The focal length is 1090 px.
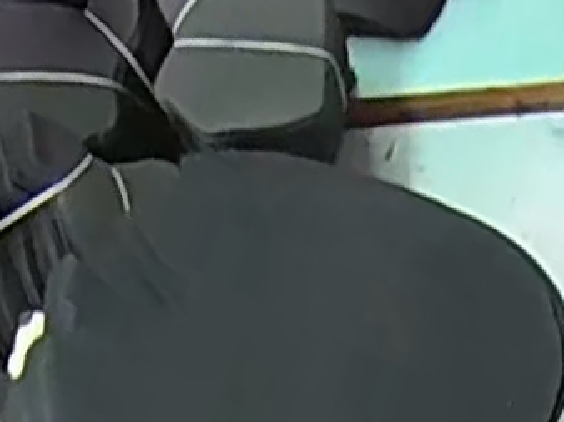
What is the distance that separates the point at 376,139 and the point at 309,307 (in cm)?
27.4

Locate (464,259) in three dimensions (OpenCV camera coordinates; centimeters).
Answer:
(8.1, 2.1, 47.8)

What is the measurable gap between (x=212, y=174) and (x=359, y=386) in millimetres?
143

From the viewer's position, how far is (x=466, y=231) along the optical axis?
1.587 ft

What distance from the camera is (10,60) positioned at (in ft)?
2.144

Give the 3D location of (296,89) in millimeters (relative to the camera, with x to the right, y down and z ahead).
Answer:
(9, -69, 632)

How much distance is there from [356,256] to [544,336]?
9.0 cm

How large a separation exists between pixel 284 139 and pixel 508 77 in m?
0.200

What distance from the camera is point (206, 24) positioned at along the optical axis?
642 mm

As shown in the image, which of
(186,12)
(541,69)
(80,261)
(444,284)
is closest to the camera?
(444,284)

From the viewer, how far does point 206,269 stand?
0.496 m

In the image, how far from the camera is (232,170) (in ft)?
1.773

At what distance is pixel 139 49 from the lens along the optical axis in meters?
0.659

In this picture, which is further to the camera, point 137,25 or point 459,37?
point 459,37

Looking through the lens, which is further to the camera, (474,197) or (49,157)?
(474,197)

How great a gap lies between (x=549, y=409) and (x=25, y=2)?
1.288ft

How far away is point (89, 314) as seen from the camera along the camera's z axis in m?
0.495

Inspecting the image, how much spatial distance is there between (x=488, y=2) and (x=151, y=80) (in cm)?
23.8

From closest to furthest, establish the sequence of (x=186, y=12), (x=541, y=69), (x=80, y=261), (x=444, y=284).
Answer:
(x=444, y=284), (x=80, y=261), (x=186, y=12), (x=541, y=69)

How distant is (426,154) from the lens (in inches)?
27.80

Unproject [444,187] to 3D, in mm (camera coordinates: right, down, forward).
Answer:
(104, -15, 693)

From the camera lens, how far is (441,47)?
73.0cm

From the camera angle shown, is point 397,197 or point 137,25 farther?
point 137,25
